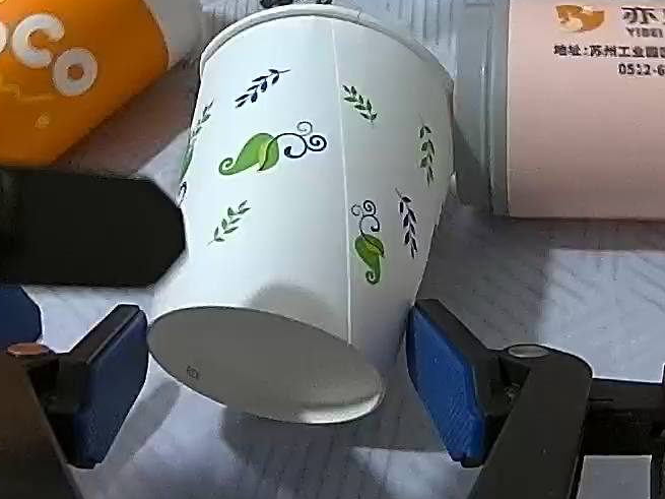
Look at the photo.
Question: If the gripper drifted off the small white cup at pixel <321, 143> and ended up over the orange paper cup at pixel <89, 10>, which way did it drift, right or left?
Answer: Left

Question: In a camera frame with z pointing forward, is the z-offset from the small white cup at pixel <321, 143> to the orange paper cup at pixel <89, 10> positive or negative?
Answer: Positive

Question: If the small white cup at pixel <321, 143> is nudged a bit to the right in the camera view, does the horizontal gap between it and the orange paper cup at pixel <89, 10> shrink?
Answer: No

